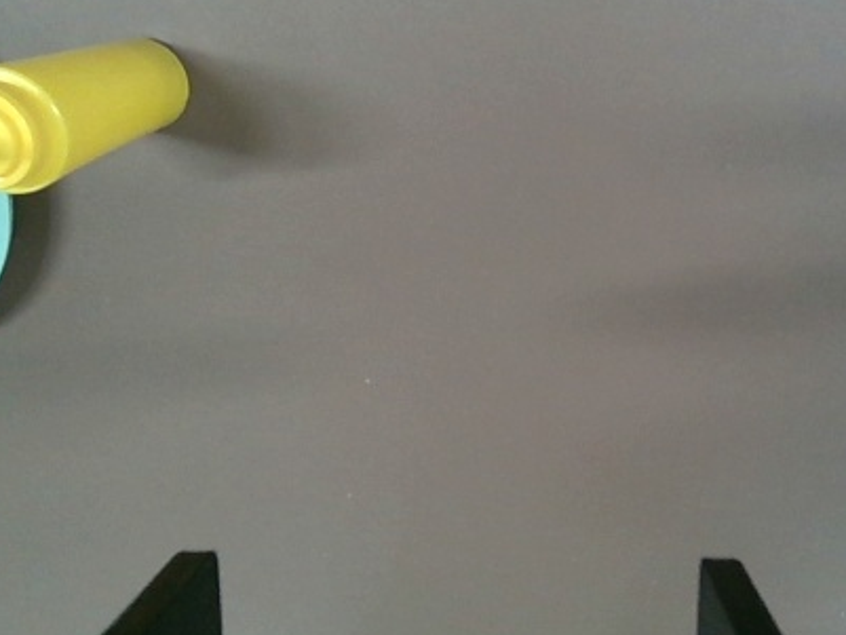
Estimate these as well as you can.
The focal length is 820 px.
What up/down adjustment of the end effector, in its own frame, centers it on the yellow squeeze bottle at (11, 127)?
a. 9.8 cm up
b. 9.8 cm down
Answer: a. 9.8 cm up
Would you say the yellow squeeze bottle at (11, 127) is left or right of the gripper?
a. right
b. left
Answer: b. left
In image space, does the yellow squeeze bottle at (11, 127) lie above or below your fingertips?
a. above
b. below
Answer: a. above
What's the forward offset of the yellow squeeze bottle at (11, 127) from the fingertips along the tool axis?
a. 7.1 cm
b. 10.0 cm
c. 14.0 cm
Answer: c. 14.0 cm
